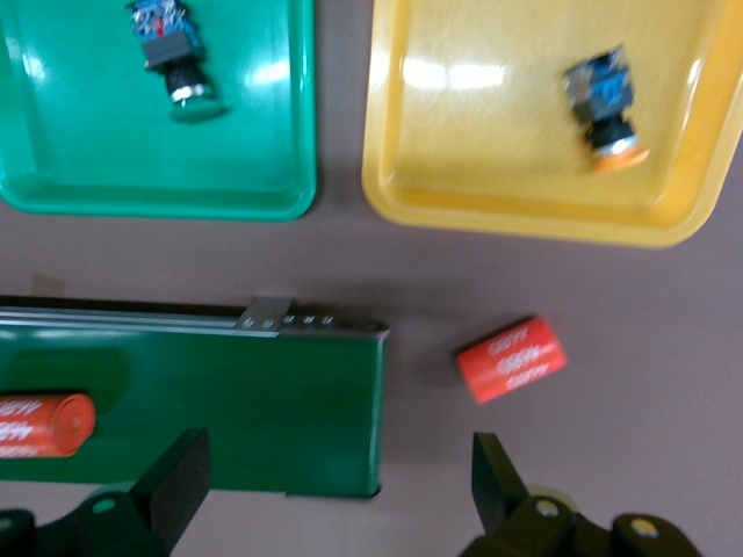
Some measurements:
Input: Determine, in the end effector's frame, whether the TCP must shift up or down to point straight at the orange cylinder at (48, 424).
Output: down
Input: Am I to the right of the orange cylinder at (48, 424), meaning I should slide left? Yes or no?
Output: Yes.
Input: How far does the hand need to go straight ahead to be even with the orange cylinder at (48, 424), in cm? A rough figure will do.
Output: 15
